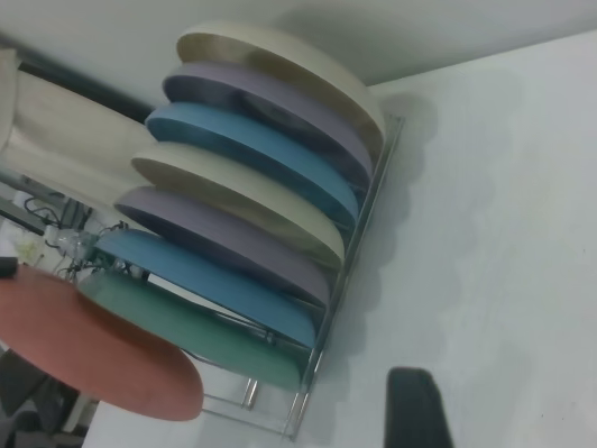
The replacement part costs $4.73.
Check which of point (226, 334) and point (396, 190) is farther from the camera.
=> That's point (396, 190).
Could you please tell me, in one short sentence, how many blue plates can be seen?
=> Two blue plates can be seen.
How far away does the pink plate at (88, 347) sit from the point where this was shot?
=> Its depth is about 46 centimetres.
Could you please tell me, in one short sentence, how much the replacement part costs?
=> The replacement part costs $4.73.
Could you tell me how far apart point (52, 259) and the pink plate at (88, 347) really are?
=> Around 166 centimetres, point to point.
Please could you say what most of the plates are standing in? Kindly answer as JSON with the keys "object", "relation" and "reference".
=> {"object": "plates", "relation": "in", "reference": "metal rack"}
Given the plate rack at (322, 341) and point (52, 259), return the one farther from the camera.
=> Looks like point (52, 259).
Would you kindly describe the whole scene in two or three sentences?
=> A row of cream, purple, blue and green plates stands in a metal rack on a white surface, with a reddish-pink plate at the left. Some wires and equipment are visible in the background on the left. A blurry dark shape appears at the bottom of the view.
